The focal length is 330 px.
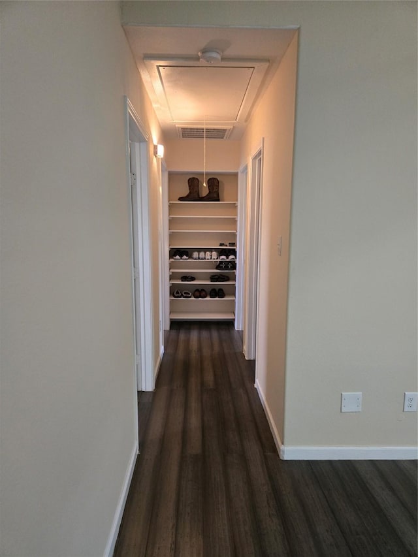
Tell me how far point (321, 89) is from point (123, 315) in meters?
1.64

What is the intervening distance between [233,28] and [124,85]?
66 centimetres

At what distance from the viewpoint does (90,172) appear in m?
1.22

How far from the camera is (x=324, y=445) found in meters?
2.10

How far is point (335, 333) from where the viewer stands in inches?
78.9

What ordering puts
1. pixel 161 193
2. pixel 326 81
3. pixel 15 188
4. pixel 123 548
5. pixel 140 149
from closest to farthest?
pixel 15 188, pixel 123 548, pixel 326 81, pixel 140 149, pixel 161 193

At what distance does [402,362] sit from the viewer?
2041 millimetres

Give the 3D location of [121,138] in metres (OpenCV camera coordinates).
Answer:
(-0.46, -0.75, 1.74)

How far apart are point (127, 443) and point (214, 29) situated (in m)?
2.34

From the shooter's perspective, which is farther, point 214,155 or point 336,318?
point 214,155

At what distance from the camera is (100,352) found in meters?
1.36

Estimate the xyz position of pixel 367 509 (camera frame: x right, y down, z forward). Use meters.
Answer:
(0.84, 1.22, 1.73)

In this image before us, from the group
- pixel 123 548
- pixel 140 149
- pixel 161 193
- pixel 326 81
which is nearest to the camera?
pixel 123 548

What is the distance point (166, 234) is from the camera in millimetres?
4578

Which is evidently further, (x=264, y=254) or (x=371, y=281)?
(x=264, y=254)

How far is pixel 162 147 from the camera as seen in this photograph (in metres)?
3.38

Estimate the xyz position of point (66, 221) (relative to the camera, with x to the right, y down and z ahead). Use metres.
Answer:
(-0.43, -0.17, 0.98)

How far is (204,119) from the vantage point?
345cm

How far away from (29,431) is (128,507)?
128cm

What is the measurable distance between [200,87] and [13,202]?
2.36 meters

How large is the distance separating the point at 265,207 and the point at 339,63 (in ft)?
3.64

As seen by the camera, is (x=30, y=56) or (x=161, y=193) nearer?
(x=30, y=56)

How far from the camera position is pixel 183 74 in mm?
2348
